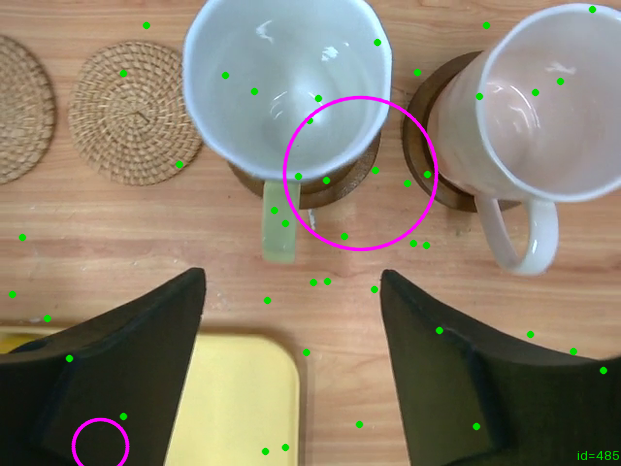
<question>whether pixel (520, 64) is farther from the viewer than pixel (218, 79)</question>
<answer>yes</answer>
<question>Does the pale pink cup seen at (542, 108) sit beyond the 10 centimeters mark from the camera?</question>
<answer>yes</answer>
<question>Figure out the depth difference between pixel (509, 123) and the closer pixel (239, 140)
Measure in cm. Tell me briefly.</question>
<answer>Pixel (509, 123) is 7.5 centimeters farther back.</answer>
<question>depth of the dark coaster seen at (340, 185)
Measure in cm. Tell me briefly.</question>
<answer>That's 26.0 centimeters.</answer>
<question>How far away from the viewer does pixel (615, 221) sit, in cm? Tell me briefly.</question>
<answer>27.1 centimeters.</answer>
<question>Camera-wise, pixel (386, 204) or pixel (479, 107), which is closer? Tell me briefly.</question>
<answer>Pixel (479, 107) is closest.</answer>
